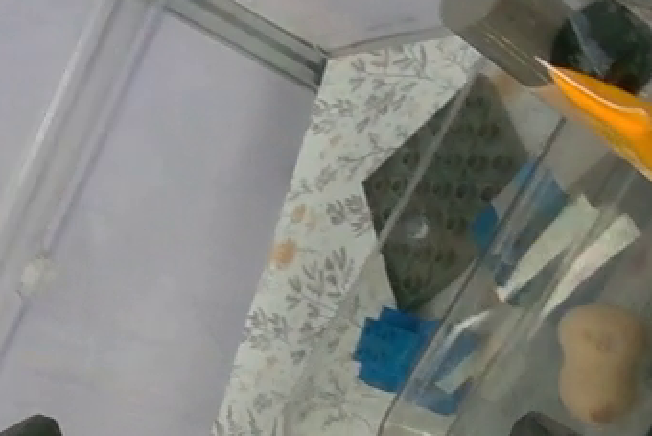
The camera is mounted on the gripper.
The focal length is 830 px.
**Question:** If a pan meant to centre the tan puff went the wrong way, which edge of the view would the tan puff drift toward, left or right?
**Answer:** right

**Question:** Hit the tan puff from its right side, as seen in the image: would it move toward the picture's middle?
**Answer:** yes

